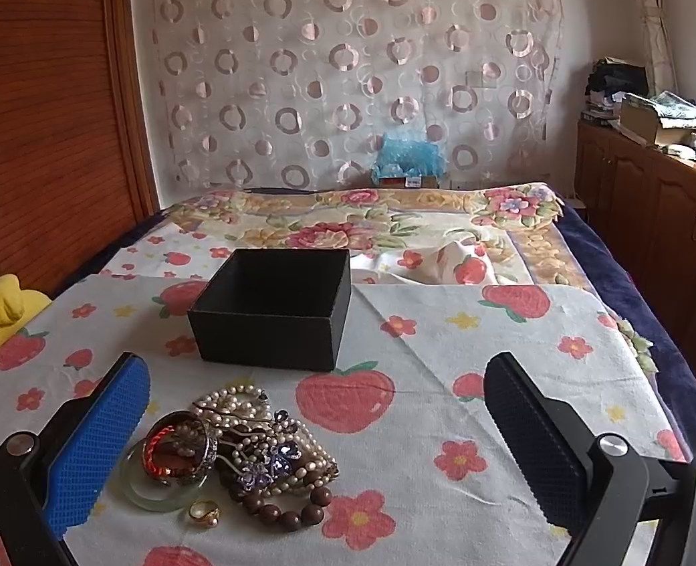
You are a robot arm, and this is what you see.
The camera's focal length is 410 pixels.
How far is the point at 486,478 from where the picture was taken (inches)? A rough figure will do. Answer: Around 10in.
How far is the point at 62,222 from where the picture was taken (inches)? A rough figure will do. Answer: Around 39in.
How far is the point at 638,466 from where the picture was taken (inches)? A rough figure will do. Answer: Around 2in.
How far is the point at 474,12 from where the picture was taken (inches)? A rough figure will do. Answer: Around 66in.
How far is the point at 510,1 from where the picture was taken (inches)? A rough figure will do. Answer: Around 64in.
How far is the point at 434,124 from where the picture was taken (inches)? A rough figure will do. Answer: Around 80in.
